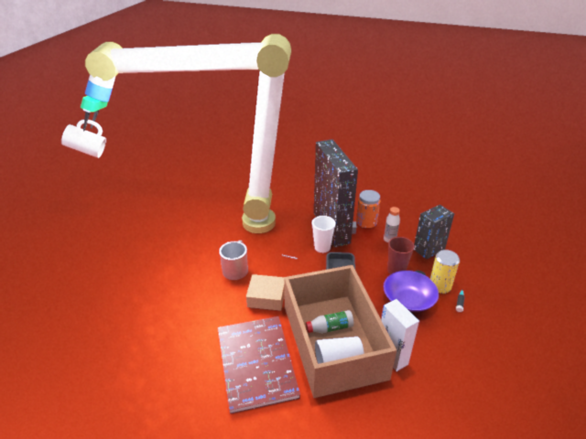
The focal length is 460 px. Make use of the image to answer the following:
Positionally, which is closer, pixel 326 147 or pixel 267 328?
pixel 267 328

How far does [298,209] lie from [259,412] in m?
0.809

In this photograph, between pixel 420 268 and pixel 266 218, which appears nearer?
pixel 420 268

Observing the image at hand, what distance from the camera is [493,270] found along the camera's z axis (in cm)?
146.3

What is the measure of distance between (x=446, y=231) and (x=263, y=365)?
0.729m

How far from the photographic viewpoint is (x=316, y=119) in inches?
91.84

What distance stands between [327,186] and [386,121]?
0.970 m

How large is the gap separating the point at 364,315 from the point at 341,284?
12.8 cm

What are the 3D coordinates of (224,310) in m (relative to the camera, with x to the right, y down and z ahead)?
(-0.197, 0.264, 1.333)

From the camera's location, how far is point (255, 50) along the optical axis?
4.136ft

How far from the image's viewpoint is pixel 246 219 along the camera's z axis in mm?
1620

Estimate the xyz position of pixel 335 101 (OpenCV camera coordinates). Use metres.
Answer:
(0.231, -0.640, 2.503)

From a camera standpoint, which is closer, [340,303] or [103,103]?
[340,303]

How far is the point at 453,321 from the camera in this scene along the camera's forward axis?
129.9cm

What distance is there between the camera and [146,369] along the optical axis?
1176mm

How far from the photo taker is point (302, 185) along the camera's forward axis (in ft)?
6.081

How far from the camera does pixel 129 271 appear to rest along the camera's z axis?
1463 millimetres
